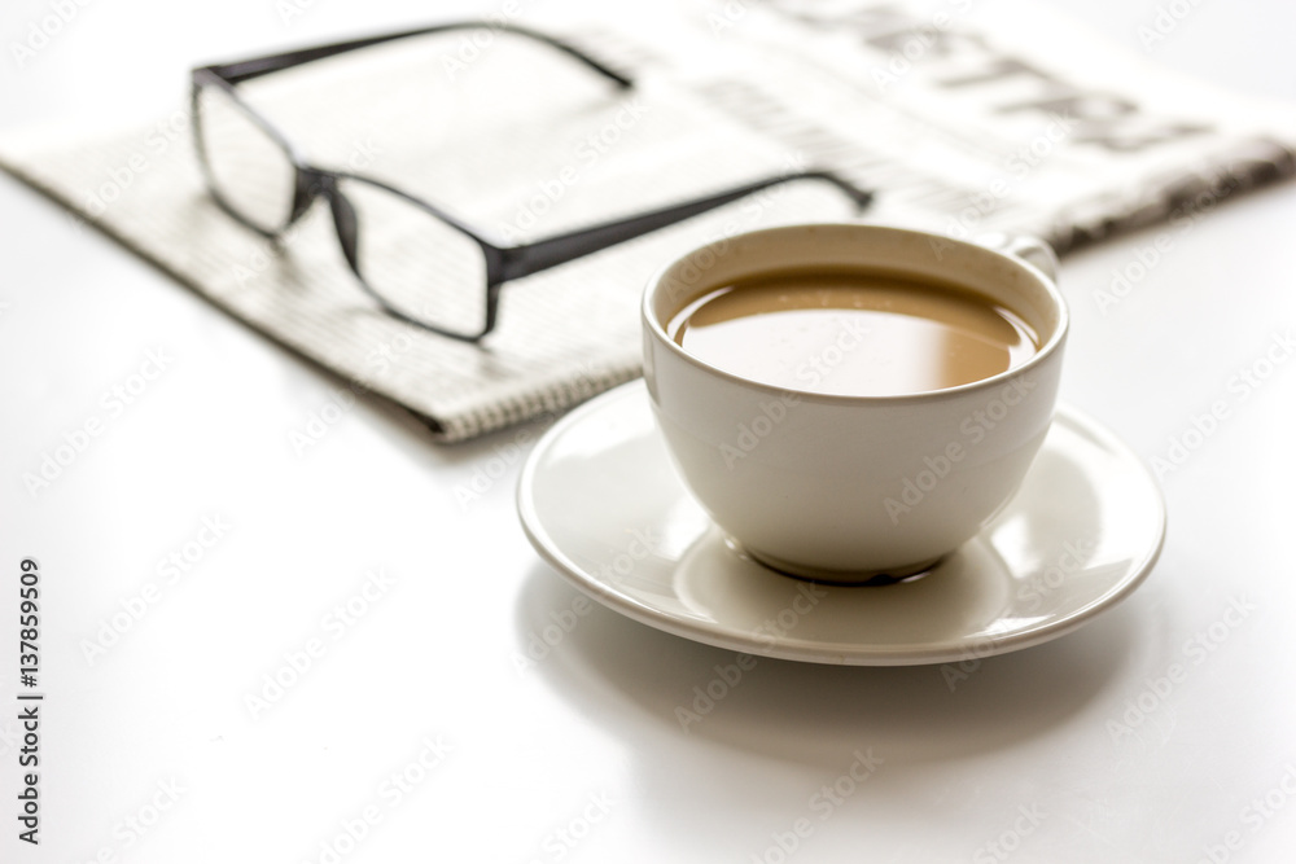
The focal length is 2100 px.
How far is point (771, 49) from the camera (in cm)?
74.4
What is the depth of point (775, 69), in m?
0.728
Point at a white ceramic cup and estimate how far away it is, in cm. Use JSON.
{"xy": [853, 446], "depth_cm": 42.9}
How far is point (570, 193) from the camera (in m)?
0.646
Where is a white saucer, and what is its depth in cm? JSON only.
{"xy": [776, 614], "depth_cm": 44.5}
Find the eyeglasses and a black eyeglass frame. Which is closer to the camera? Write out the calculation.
Eyeglasses: pixel (394, 218), depth ≈ 63.0 cm
Black eyeglass frame: pixel (491, 254), depth ≈ 55.8 cm
Compare the depths: 55.8 < 63.0
Answer: black eyeglass frame
